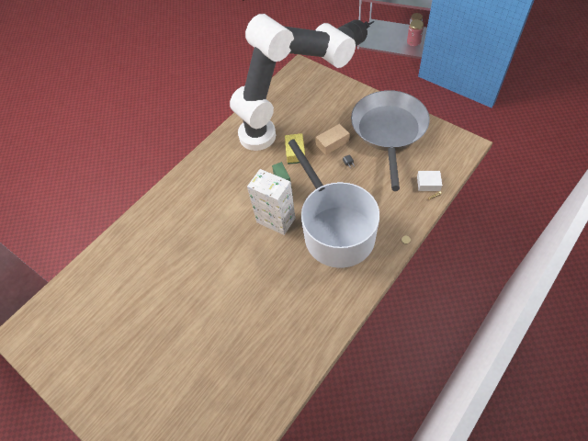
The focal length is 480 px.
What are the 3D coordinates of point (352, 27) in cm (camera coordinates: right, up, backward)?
(17.4, 57.5, -142.1)

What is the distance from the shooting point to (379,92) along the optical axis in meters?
1.545

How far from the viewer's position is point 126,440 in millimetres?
1081

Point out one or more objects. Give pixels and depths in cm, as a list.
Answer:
- block [429,181]: 136.4 cm
- pot [337,220]: 134.6 cm
- box [332,139]: 146.2 cm

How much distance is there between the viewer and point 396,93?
5.058 feet

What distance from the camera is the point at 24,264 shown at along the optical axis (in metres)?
1.835

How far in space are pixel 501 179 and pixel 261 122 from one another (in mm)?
1348

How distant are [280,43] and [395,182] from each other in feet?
1.589

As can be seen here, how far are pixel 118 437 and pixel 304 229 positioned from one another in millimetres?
648

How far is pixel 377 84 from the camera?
8.656ft

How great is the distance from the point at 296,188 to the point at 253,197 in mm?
208

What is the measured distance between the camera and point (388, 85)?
262.4cm

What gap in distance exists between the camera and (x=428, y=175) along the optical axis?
1.375 m

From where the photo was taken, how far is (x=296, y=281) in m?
1.259

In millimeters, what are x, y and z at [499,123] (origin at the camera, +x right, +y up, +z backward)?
(1041, 491, -2423)

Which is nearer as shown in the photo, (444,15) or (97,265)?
(97,265)

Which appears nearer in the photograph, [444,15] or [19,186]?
[444,15]

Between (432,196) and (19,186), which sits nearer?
(432,196)
